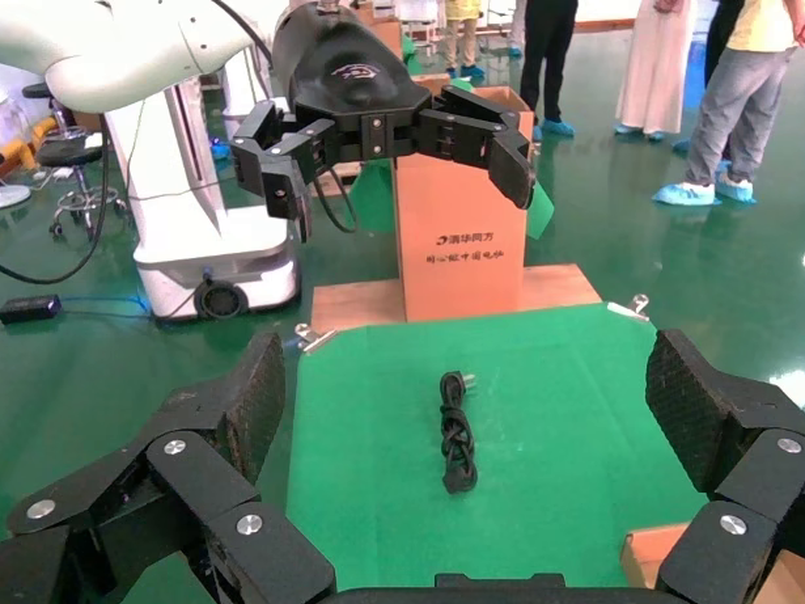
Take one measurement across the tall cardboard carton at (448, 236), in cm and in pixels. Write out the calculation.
Physical size ≈ 40.2 cm
Edge pixels: (400, 238), (525, 233)
Apparent size = sqrt((525 - 400)^2 + (238 - 233)^2) = 125 px
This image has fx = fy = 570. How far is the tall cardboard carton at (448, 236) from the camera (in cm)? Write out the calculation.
Distance = focal length * physical size / apparent size = 570 * 40.2 / 125 = 183.3 cm
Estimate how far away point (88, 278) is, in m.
2.666
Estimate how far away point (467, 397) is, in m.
0.844
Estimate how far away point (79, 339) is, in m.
2.258
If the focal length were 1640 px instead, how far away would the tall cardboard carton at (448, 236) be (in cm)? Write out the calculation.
Distance = focal length * physical size / apparent size = 1640 * 40.2 / 125 = 527.4 cm
